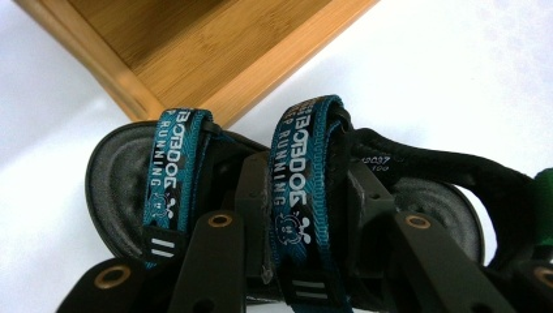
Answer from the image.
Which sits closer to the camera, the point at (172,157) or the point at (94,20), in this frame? The point at (172,157)
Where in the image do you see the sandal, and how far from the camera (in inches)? (287,196), 3.2 in
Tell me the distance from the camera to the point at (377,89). 7.5 in
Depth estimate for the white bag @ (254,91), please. No white bag visible
